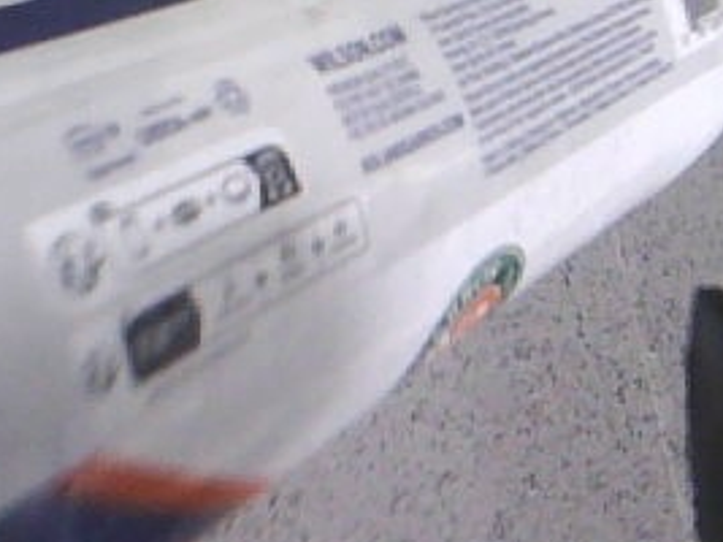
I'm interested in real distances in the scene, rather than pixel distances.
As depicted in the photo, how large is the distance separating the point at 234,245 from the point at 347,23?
3.8 centimetres

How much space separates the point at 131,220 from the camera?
4.81 inches

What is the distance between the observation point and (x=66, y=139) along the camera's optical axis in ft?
0.394

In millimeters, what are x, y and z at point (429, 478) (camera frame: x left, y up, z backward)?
(-13, -41, -272)

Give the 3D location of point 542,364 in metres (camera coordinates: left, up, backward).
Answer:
(-0.041, -0.021, -0.308)

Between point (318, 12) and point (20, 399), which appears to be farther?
point (318, 12)

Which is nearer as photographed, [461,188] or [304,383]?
[304,383]

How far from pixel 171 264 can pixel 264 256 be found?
1.3 cm

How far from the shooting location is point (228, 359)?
13.1 centimetres

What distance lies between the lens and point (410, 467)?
0.268 meters

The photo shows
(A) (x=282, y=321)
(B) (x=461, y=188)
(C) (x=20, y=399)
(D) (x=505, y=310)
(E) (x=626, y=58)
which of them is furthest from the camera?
(D) (x=505, y=310)

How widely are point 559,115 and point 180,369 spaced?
0.079m

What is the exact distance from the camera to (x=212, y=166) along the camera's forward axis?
0.431 ft

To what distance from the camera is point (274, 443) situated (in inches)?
5.63

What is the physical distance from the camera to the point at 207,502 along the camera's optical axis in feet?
0.449

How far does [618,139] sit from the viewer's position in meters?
0.200

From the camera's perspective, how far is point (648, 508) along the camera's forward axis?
0.341 m

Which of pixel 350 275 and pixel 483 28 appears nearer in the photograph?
pixel 350 275

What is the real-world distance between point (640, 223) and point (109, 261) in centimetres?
25.1

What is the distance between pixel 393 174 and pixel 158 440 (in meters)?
0.045

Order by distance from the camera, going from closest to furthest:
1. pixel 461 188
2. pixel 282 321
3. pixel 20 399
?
pixel 20 399 < pixel 282 321 < pixel 461 188

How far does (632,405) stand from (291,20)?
0.212 meters

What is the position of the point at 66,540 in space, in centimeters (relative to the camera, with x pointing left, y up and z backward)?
(2.6, -2.3, -11.8)
